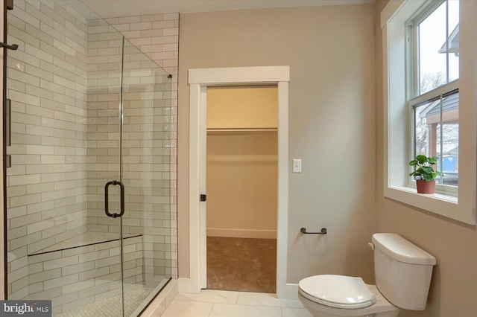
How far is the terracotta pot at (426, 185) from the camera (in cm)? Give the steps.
Endpoints: (416, 186), (435, 186)
Real size ≈ 11.1 cm
Size in pixels = 435 - 416 = 19 px
Focal length ≈ 220 px
Depth = focal length * real size / size in pixels = 220 * 11.1 / 19 = 128.5 cm
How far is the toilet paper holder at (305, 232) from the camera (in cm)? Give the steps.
Endpoints: (299, 230), (327, 231)
Real size ≈ 23.6 cm
Size in pixels = sqrt((327 - 299)^2 + (231 - 230)^2) = 28 px
Depth = focal length * real size / size in pixels = 220 * 23.6 / 28 = 185.4 cm
